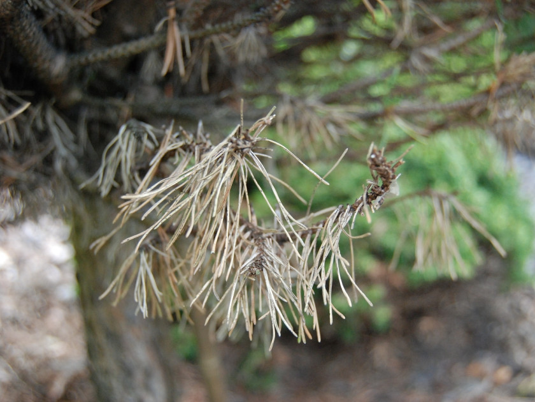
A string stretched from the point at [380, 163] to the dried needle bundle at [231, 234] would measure 3 inches.
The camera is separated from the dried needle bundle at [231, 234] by 11 inches.
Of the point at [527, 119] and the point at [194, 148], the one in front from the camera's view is the point at [194, 148].
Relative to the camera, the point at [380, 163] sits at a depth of 10 inches.
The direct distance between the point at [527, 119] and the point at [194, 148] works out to 10 inches.
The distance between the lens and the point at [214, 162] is 10 inches.
